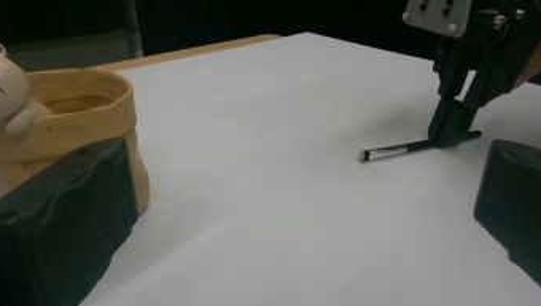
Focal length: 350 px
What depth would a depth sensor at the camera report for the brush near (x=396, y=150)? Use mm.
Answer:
roughly 296 mm
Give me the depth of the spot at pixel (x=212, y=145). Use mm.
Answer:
roughly 292 mm
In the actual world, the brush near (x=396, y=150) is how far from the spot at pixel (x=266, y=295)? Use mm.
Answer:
roughly 186 mm
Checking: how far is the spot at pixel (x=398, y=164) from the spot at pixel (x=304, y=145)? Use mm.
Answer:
roughly 80 mm
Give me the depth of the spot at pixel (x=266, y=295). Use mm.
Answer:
roughly 167 mm
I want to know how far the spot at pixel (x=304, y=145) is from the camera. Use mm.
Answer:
roughly 301 mm
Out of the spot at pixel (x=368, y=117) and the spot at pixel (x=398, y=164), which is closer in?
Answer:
the spot at pixel (x=398, y=164)
